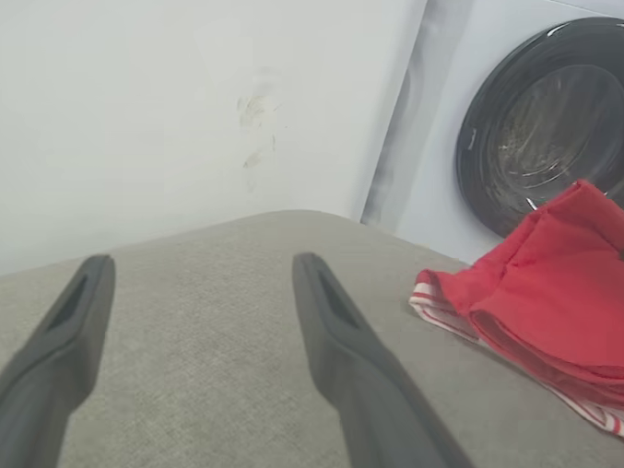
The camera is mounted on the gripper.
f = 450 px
Work out whether the point at (72, 63) or the point at (381, 14) is the more distant one. Reply in plain English.
=> The point at (381, 14) sits farther back.
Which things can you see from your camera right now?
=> I can see folded cloth, a grey surface, a white wall, a front-loading appliance with a round dark door, and my two gripper fingers.
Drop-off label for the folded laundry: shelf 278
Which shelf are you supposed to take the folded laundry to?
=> The folded laundry should go to shelf 278.
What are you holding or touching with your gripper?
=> Nothing, it's empty
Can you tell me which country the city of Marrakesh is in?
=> Morocco
Report the depth value at the washing machine near (555, 131). Reply in plain English.
=> 1071 millimetres from the camera.
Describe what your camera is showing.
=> My open gripper is above a grey surface with a folded red cloth on the right, in front of a white wall and a white machine with a round dark door.
what depth is the point at (238, 139) at
Reply in plain English.
=> It's roughly 697 millimetres from the lens.
The point at (17, 446) and the point at (208, 437): which one is nearer to the camera? Reply in plain English.
=> The point at (17, 446) is closer.
